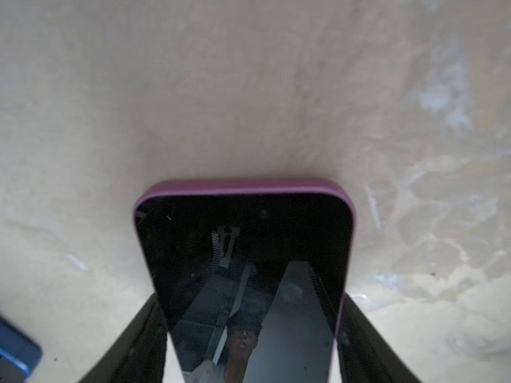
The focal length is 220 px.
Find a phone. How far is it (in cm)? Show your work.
Position in the image: (246, 245)
Edge pixels: (152, 281), (345, 281)
Apparent span = 345 - 152 = 193 px
Real span ≈ 6.7 cm
Distance = focal length × real span / apparent span = 220 × 6.7 / 193 = 7.6 cm
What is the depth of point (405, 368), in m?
0.061
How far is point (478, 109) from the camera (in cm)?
6.3
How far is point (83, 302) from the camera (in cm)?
9.0
